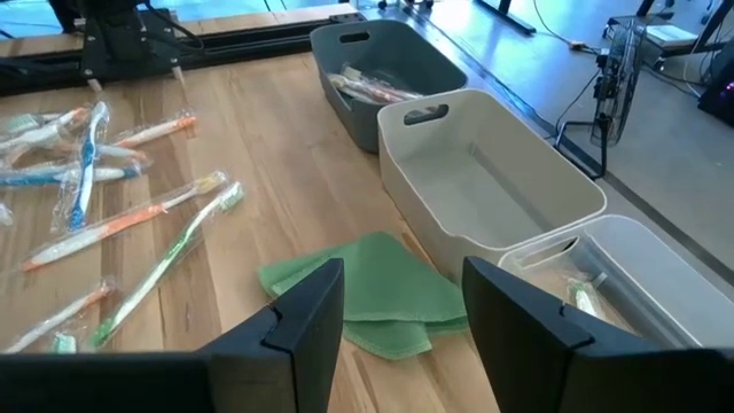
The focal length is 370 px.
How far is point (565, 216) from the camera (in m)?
0.351
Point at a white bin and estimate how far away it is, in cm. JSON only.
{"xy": [485, 189], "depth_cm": 41.3}
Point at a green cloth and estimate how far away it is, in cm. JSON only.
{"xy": [404, 303], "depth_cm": 29.4}
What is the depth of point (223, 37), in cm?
59.8
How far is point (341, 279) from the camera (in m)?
0.092
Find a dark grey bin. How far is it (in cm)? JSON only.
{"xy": [381, 46], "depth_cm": 54.5}
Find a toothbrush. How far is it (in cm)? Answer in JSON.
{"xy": [231, 195], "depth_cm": 37.8}
